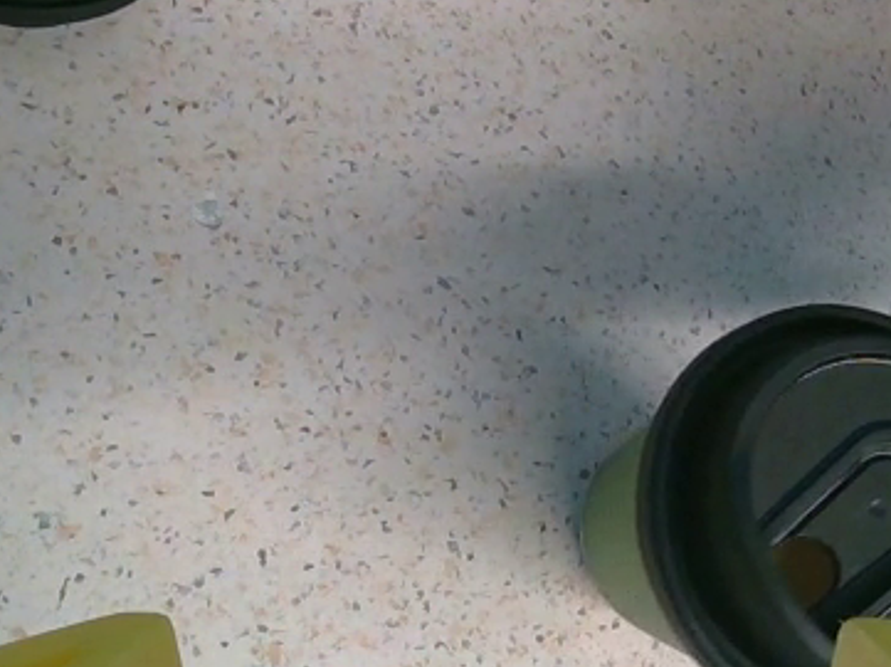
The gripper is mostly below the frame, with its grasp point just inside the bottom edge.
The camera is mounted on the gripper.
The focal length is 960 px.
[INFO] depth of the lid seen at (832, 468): 20.5 cm
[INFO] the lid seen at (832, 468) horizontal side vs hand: right
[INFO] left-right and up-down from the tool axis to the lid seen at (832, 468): right by 7.0 cm / down by 5.0 cm
